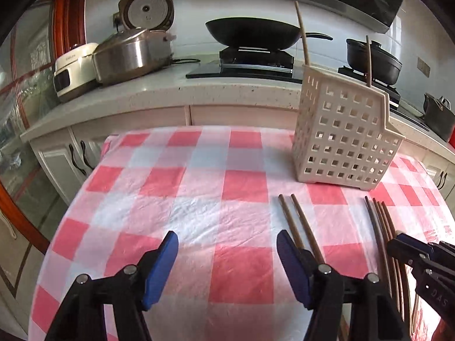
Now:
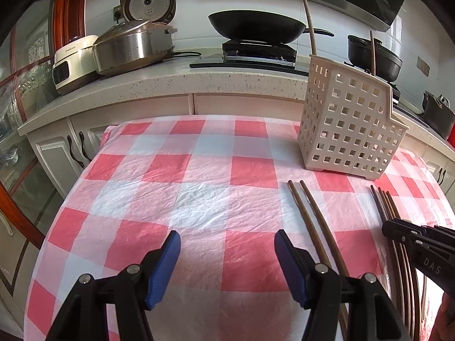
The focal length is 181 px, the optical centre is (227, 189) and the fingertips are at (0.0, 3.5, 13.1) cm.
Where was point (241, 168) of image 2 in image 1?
[233, 182]
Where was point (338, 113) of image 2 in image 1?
[330, 126]
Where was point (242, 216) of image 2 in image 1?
[231, 231]
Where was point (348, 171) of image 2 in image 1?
[342, 182]
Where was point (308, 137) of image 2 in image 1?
[300, 149]
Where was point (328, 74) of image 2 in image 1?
[318, 87]
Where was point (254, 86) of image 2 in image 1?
[248, 97]
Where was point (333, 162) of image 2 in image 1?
[326, 175]
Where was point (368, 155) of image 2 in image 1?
[362, 166]
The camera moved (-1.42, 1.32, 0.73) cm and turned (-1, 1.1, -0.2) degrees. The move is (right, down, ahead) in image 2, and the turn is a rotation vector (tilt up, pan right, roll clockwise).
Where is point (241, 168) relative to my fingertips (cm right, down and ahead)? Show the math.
Match in image 1: (233, 182)
Lens distortion: small
With the camera's turn undone = (233, 182) rotated by (1, -1.1, 0.2) degrees = (230, 179)
Disparity in x = 230 - 241 = -11 px
Pixels from centre = 230 - 227 = 3 px
Depth = (focal length × move right - pixels from centre × move ahead) / disparity = (181 × (-1.42) - 3 × 0.73) / (-11) = (-257.02 - 2.19) / (-11) = -259.21 / (-11) = 23.6 cm
Right of the camera = (x - centre x) × depth / focal length = (241 - 227) × 23.6 / 181 = 1.8 cm
Down from the camera = (y - centre y) × depth / focal length = (168 - 189) × 23.6 / 181 = -2.7 cm
Offset = (right, down, depth) - fingertips = (1.8, -2.7, 23.6) - (0.0, 3.5, 13.1) = (1.8, -6.2, 10.5) cm
Would closing now pinch that exact spot? no
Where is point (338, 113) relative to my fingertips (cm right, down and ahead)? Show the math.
Match in image 1: (330, 126)
Lens distortion: too large to triangulate
Depth by eye ≈ 16.2 cm
Right of the camera ≈ 12.5 cm
Down from the camera ≈ -8.5 cm
Offset = (right, down, depth) - fingertips = (12.5, -8.5, 16.2) - (0.0, 3.5, 13.1) = (12.5, -12.0, 3.1) cm
Would closing now pinch that exact spot? no
